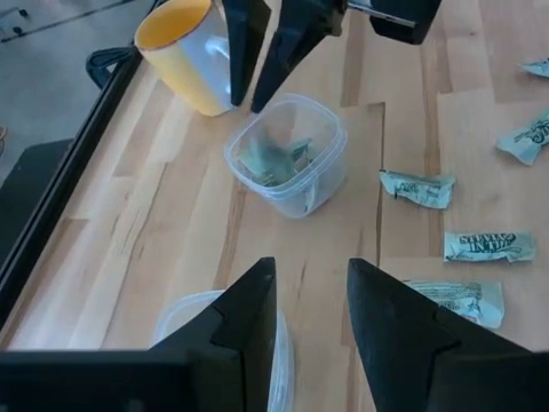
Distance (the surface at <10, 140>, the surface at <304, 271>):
291.6 cm
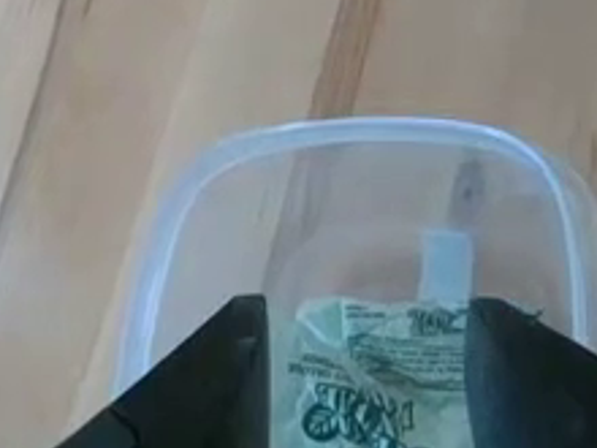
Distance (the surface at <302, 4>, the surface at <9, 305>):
12.1 cm
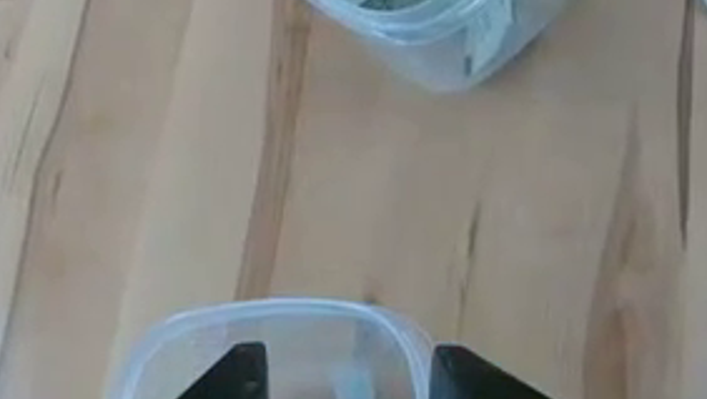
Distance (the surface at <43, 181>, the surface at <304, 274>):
12.4 cm
